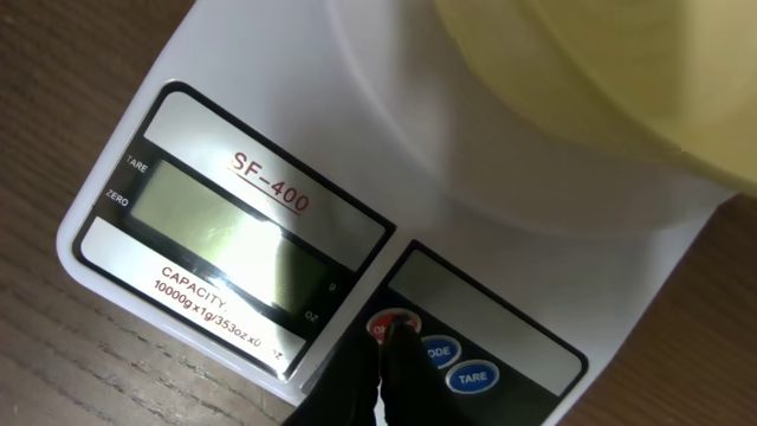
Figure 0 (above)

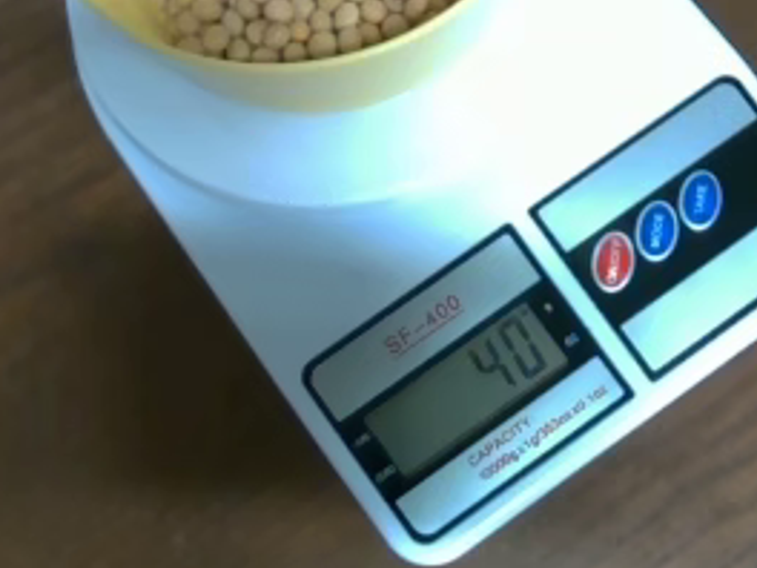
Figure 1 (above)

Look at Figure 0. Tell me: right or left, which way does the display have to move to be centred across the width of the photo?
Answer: right
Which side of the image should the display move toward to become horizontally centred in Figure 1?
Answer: left
